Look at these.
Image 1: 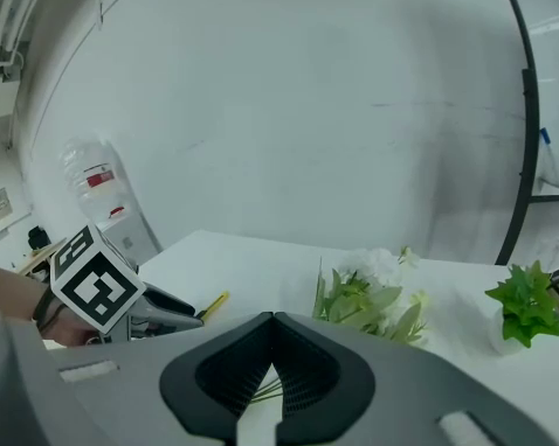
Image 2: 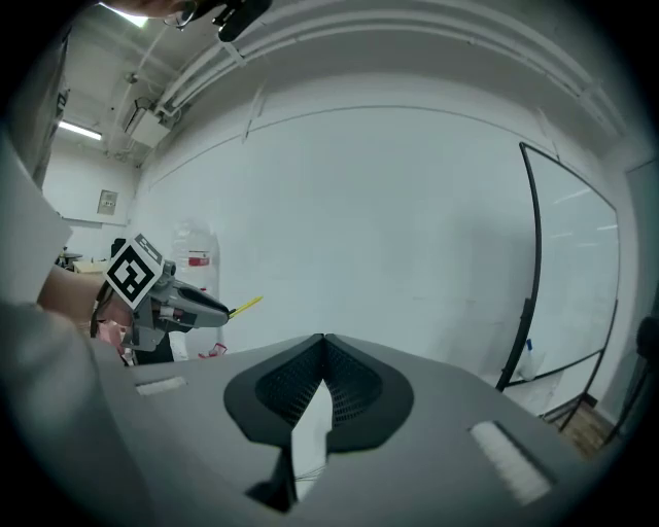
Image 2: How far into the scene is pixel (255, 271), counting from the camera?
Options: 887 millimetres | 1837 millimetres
887 millimetres
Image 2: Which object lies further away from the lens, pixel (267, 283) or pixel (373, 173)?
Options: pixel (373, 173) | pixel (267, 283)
pixel (267, 283)
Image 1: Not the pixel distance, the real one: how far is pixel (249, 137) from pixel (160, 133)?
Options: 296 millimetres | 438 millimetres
438 millimetres
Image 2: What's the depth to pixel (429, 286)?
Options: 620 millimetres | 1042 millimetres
620 millimetres
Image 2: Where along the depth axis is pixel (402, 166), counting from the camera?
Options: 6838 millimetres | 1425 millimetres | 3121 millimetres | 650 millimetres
650 millimetres
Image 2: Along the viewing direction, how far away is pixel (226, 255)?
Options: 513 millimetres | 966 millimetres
966 millimetres
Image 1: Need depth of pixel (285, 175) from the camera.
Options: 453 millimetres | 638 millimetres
638 millimetres
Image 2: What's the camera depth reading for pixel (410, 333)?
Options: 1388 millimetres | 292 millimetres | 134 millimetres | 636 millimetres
636 millimetres
